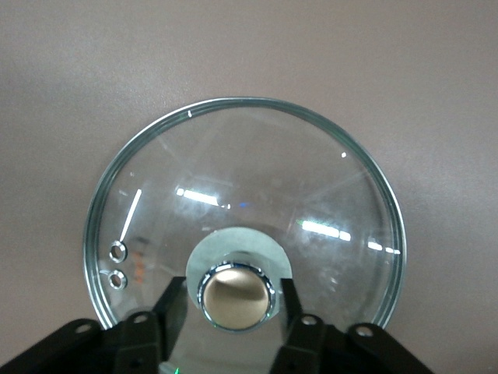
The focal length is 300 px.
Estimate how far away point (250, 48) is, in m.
0.21
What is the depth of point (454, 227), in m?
0.23
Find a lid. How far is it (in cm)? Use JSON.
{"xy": [239, 194], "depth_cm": 22.2}
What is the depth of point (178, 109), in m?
0.21
